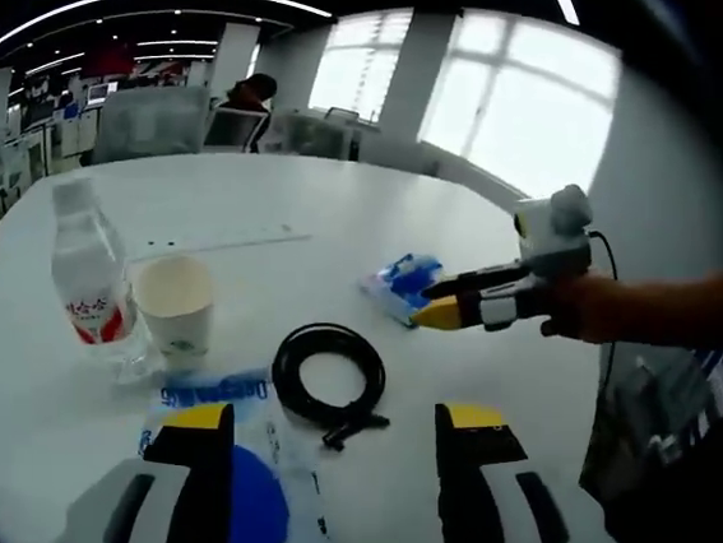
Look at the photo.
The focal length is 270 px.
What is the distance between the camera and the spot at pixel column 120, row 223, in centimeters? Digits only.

33.0

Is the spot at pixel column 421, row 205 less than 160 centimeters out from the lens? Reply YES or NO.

YES

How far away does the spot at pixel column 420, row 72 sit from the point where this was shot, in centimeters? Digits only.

244.5

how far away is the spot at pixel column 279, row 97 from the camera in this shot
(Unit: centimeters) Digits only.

461.6

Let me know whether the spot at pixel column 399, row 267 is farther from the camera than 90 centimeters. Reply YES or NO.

NO

